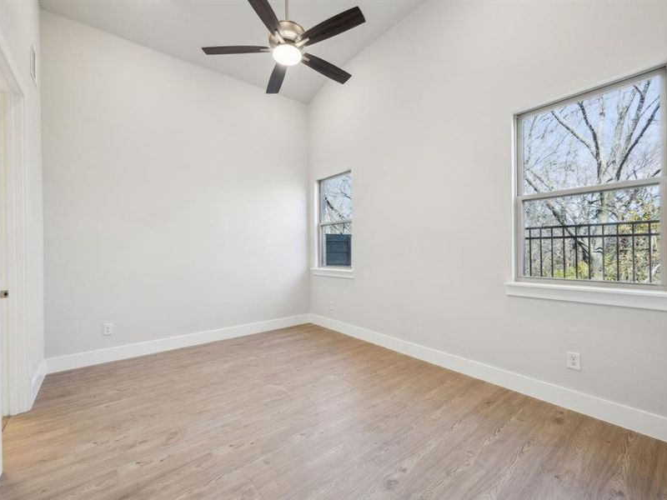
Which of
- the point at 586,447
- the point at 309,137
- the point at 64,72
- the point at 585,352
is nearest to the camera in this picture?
the point at 586,447

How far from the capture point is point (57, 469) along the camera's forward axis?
1.58 m

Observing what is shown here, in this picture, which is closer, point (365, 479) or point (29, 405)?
point (365, 479)

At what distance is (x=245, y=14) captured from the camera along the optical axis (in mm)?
3114

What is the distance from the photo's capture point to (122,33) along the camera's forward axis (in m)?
3.18

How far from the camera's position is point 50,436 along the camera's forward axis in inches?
73.8

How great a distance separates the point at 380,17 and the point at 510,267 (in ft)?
9.77

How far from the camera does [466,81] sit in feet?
9.38

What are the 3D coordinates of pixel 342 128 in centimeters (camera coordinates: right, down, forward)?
(11, -169, 424)

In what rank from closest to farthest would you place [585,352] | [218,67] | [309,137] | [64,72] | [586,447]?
[586,447]
[585,352]
[64,72]
[218,67]
[309,137]

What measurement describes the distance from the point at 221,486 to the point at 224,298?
8.75 feet

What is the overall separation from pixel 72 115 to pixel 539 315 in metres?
4.66

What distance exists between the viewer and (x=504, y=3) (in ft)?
8.53

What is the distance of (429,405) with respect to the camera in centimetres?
233

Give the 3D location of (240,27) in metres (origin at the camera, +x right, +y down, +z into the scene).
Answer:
(-1.03, -2.44, 3.29)

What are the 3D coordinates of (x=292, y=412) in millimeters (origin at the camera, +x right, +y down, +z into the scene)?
(-311, 1194, 2224)

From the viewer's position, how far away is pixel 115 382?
2.65 meters

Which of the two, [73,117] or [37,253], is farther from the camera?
[73,117]

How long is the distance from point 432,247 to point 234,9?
3166mm

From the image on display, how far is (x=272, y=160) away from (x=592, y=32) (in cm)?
352

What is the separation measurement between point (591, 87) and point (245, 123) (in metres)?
3.66

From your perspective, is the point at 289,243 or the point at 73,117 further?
the point at 289,243

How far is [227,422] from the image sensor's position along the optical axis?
207cm
